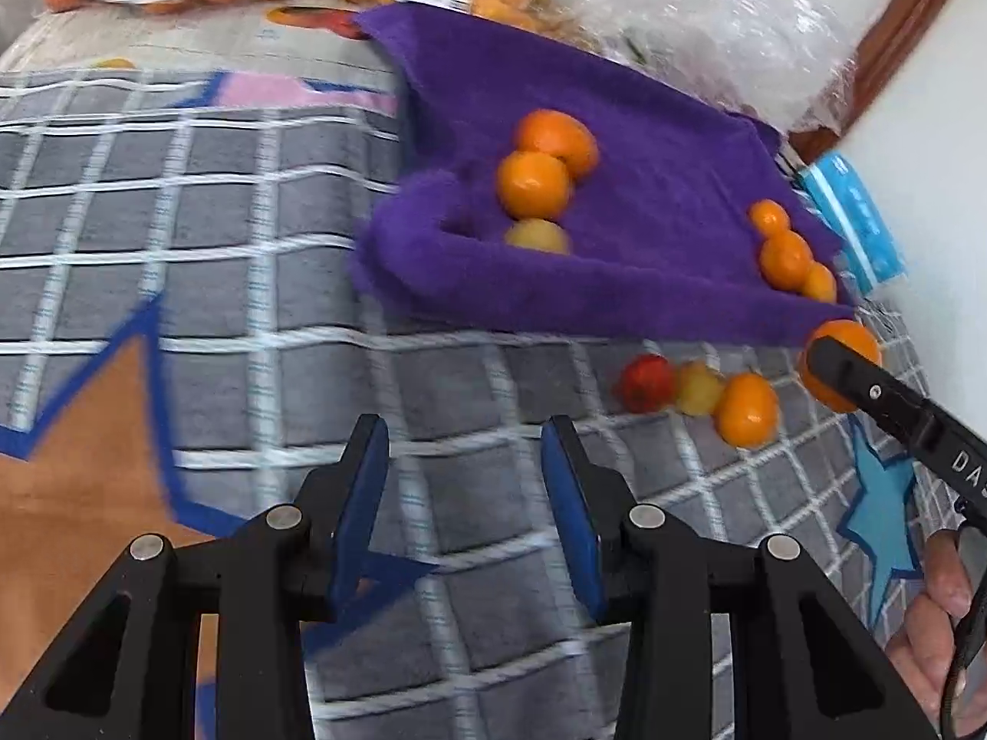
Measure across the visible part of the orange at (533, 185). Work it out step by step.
True size ≈ 3.3 cm
Endpoints: (497, 184), (570, 187)
Apparent size = √((570 - 497)² + (187 - 184)²) = 73 px
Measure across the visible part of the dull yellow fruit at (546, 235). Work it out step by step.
True size ≈ 2.4 cm
Endpoints: (508, 229), (568, 239)
Apparent size = √((568 - 508)² + (239 - 229)²) = 61 px
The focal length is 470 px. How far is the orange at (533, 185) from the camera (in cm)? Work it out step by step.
Depth = focal length · true size / apparent size = 470 · 3.3 / 73 = 21.2 cm
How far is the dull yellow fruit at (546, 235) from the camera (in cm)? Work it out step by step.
Depth = focal length · true size / apparent size = 470 · 2.4 / 61 = 18.5 cm
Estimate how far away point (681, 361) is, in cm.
20.9
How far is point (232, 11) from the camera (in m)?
0.25
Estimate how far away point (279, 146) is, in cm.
19.3
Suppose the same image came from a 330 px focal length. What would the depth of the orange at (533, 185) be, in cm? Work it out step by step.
Depth = focal length · true size / apparent size = 330 · 3.3 / 73 = 14.9 cm
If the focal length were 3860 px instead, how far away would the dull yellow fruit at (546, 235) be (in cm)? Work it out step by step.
Depth = focal length · true size / apparent size = 3860 · 2.4 / 61 = 151.9 cm
